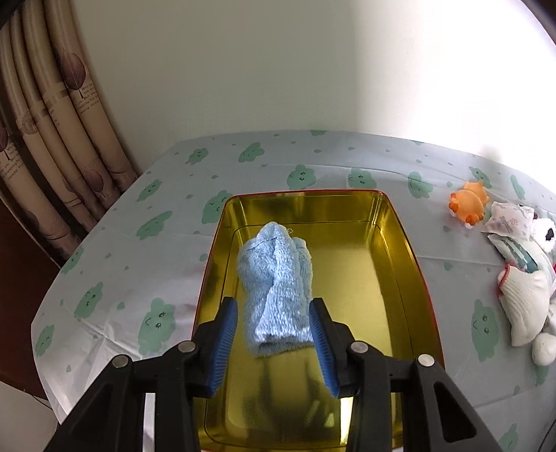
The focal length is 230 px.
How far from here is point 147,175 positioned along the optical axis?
1.434 ft

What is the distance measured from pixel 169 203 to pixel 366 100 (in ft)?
1.321

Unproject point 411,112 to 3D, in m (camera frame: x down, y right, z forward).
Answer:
(-0.226, 0.262, 0.353)

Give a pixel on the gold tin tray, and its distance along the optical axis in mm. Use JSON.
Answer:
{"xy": [399, 283], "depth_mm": 195}

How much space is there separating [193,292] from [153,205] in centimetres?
20.9

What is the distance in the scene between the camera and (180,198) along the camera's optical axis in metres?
0.352

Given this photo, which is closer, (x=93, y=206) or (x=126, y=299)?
(x=126, y=299)

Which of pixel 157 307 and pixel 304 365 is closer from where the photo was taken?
pixel 304 365

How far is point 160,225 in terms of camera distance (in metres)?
0.311

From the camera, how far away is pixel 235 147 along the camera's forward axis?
1.475ft

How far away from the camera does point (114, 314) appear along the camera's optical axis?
0.663 ft

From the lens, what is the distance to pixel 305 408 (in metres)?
0.136

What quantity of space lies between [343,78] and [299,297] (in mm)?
393

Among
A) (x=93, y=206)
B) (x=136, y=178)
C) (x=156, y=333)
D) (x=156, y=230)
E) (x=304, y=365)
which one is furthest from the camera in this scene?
(x=136, y=178)

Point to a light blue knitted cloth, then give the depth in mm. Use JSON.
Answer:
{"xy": [276, 286], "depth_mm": 177}

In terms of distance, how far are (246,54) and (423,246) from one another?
44.7 cm

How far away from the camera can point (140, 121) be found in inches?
20.86

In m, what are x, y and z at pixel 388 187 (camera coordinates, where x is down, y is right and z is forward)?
(-0.058, 0.164, 0.309)

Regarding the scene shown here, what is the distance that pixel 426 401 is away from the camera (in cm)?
4.2
